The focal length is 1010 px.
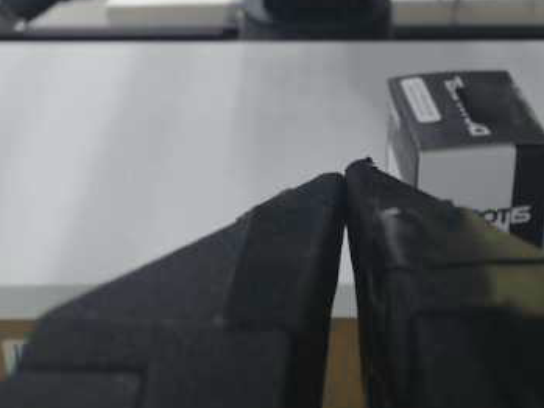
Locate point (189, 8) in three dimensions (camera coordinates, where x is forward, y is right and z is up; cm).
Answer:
(124.6, -10.2, 24.1)

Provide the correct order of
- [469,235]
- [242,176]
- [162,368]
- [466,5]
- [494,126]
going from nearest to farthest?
[162,368], [469,235], [494,126], [242,176], [466,5]

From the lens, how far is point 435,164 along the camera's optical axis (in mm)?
337

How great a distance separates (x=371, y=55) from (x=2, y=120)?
201 millimetres

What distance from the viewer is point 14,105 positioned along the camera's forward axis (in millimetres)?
515

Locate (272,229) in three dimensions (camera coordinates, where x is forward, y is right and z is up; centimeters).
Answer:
(12.0, 0.0, -0.3)

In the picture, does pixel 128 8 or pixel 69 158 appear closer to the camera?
pixel 69 158

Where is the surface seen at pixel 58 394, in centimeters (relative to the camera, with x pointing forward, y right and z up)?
(8.0, -1.7, -1.5)

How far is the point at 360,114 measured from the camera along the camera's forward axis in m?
0.50

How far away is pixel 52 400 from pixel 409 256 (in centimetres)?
4.4

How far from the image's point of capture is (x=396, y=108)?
0.37 meters

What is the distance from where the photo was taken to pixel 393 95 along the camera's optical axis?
0.38 metres

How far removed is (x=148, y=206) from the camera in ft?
1.40

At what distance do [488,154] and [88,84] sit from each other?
0.864 ft

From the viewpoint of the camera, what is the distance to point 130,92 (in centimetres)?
52.4

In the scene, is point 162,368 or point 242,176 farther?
point 242,176

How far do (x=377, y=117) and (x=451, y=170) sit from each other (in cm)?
16.0

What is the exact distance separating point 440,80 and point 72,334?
1.020ft

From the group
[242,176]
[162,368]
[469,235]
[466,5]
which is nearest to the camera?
[162,368]

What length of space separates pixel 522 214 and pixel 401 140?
5.1cm

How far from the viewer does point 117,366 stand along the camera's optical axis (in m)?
0.08

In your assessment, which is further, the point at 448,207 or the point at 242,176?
the point at 242,176

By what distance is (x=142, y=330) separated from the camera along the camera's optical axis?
87mm
